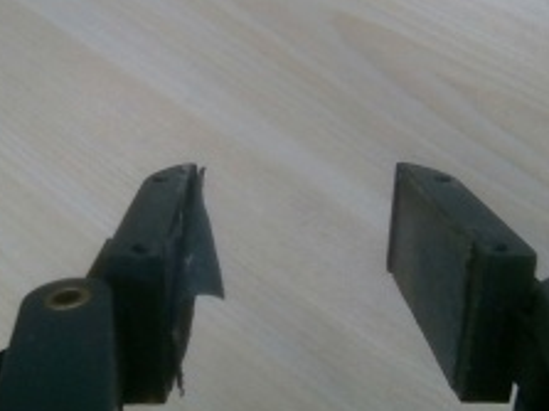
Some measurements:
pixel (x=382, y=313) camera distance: 169 mm
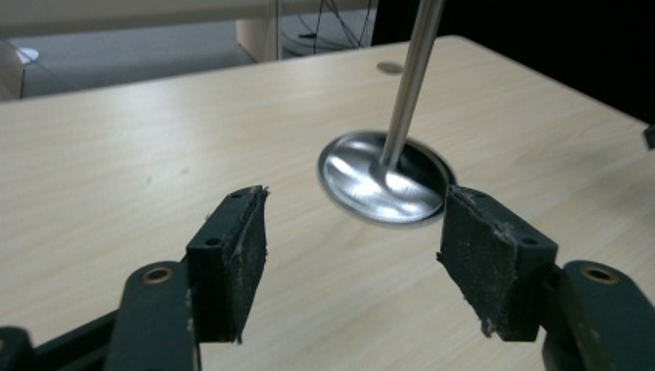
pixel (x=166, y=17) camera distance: 1409 mm
